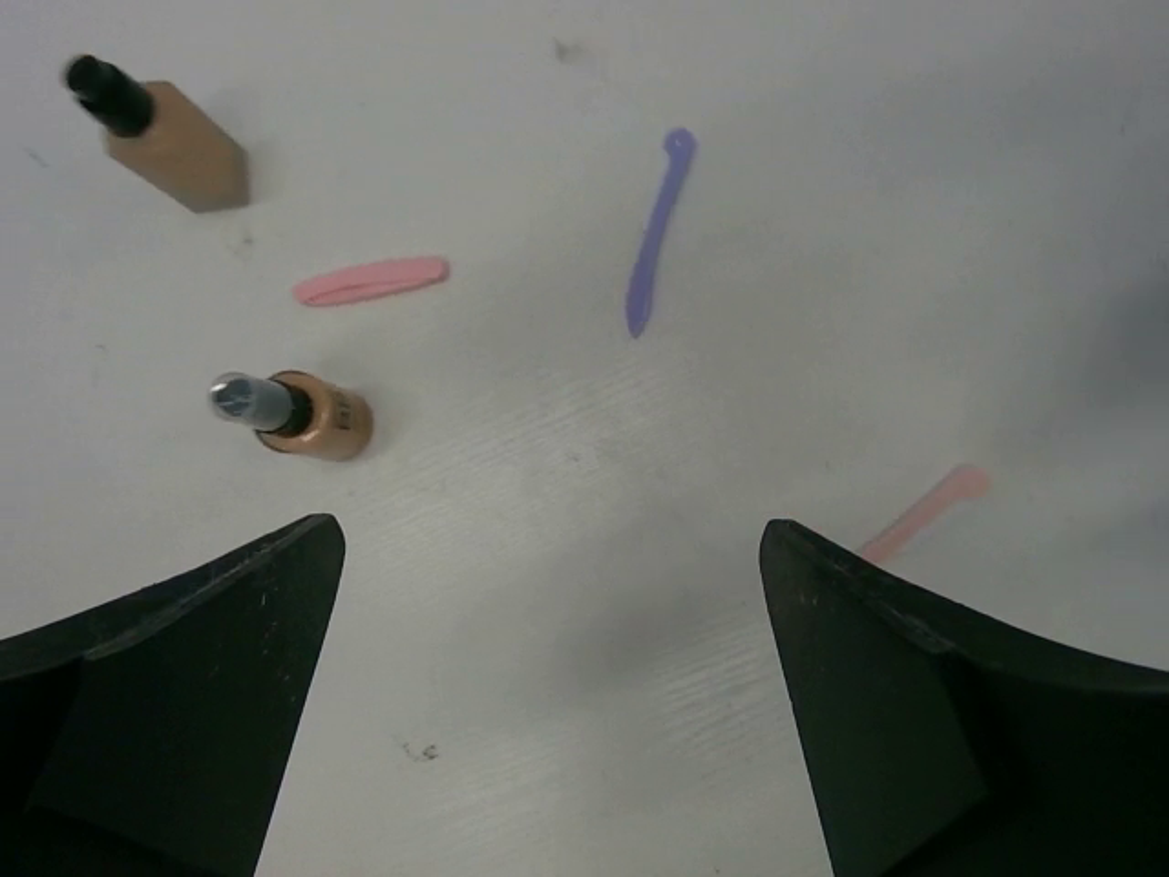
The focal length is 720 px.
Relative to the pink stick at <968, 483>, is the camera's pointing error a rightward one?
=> no
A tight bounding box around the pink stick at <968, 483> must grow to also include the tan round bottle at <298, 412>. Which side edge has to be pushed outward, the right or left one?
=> left
